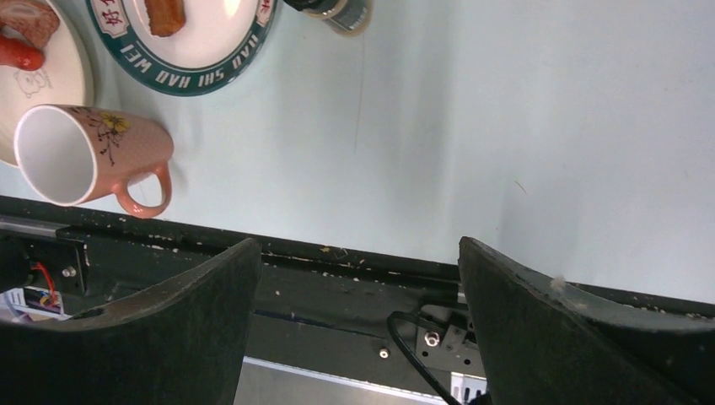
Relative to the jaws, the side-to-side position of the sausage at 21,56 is 349 mm to the left.
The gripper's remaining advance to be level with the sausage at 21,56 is 269 mm.
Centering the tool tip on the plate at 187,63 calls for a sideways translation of 166 mm to the left.
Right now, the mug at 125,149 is 264 mm from the gripper tips.
